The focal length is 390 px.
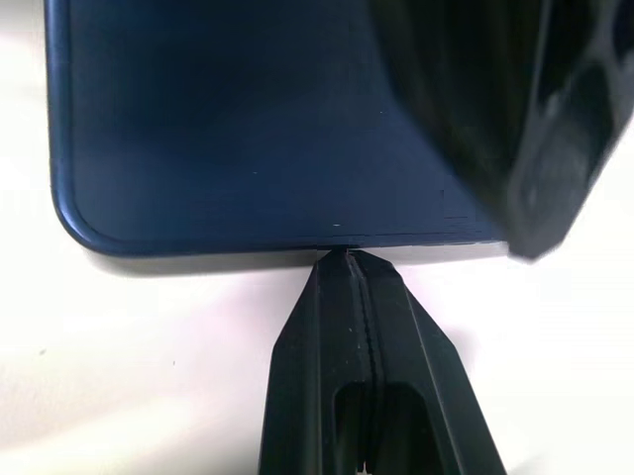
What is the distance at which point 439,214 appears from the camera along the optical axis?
108mm

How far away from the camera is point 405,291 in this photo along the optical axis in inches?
2.84

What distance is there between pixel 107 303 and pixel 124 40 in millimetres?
55

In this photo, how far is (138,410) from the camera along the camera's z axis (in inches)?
3.31

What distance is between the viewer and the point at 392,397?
57 millimetres

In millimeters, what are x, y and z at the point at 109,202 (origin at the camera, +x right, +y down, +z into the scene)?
(-39, -7, 75)

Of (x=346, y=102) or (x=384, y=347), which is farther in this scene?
(x=346, y=102)

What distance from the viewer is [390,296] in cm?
7.1

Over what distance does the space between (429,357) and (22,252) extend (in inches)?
3.21

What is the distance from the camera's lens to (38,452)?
0.076 m

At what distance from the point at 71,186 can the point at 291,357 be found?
0.171ft

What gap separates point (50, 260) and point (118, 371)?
0.090ft

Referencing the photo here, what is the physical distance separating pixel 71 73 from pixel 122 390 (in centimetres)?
6.5

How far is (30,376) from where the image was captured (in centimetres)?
7.8

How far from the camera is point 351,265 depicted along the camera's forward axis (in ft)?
0.263

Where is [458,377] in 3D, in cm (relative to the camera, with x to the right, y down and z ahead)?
(2.3, 2.2, 6.1)

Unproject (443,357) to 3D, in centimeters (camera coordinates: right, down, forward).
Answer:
(2.1, 1.9, 6.3)

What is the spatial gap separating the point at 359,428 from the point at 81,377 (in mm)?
60

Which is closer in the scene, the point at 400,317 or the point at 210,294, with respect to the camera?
the point at 400,317

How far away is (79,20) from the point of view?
7.6cm

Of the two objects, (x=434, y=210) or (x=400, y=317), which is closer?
(x=400, y=317)
